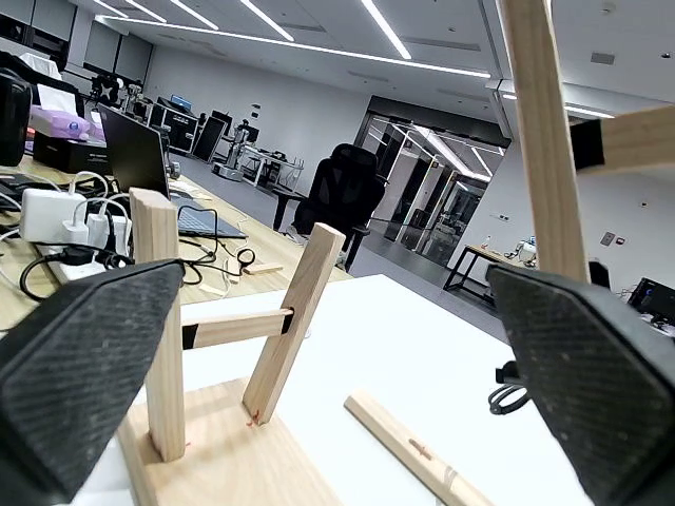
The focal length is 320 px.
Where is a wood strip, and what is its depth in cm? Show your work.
Location: (429, 469)
Opposite edges: (406, 466), (424, 445)
Span in pixels = √((424 - 406)² + (466 - 445)²) = 28 px
Actual span ≈ 3.4 cm
Depth = focal length × actual span / span in pixels = 320 × 3.4 / 28 = 38.9 cm
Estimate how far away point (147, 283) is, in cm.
7.5
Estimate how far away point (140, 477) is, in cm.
25.6
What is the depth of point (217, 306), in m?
0.586
